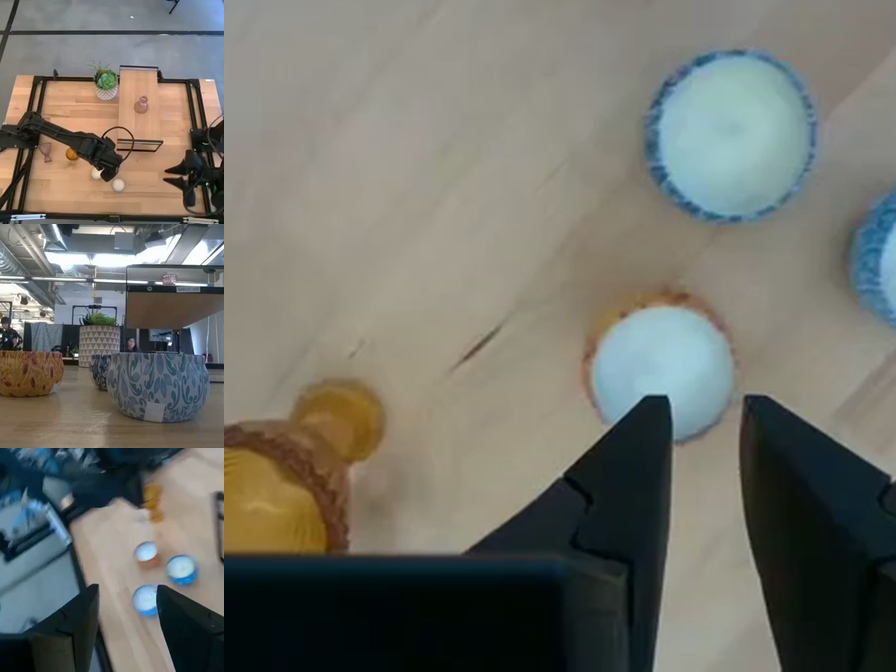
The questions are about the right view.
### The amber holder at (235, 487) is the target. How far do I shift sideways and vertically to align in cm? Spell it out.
left by thirteen centimetres, then down by six centimetres

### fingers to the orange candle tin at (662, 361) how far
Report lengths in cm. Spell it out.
fourteen centimetres

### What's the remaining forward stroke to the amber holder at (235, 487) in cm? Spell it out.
seven centimetres

